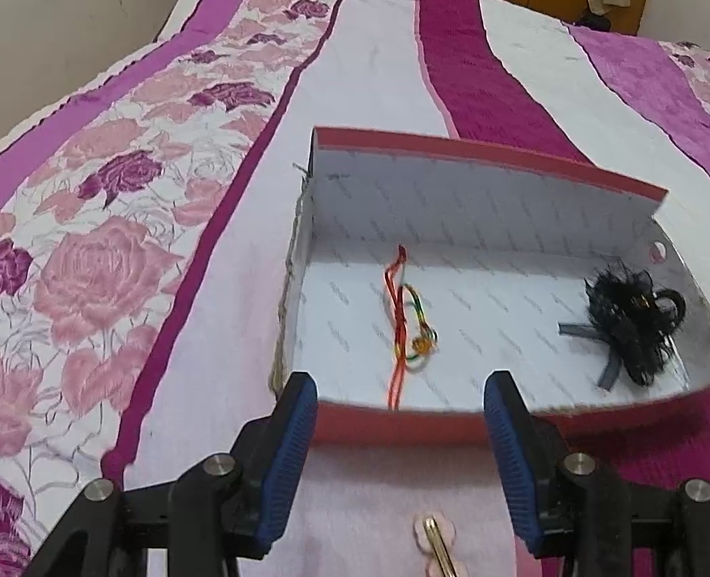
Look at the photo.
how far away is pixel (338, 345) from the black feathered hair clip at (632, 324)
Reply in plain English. roughly 183 mm
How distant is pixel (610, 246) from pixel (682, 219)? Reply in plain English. The distance is about 178 mm.
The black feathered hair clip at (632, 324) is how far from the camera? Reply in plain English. Roughly 220 mm from the viewpoint.
